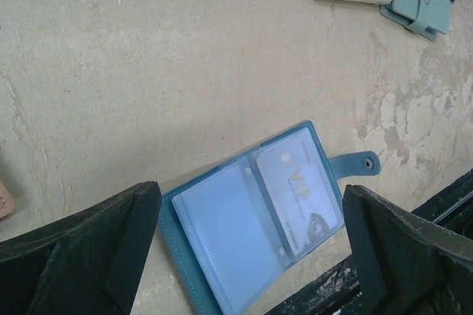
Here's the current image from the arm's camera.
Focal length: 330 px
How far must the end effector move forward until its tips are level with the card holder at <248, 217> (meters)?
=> 0.039
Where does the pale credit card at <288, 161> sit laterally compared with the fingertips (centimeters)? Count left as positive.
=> -2.5
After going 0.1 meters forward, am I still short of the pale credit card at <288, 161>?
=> No
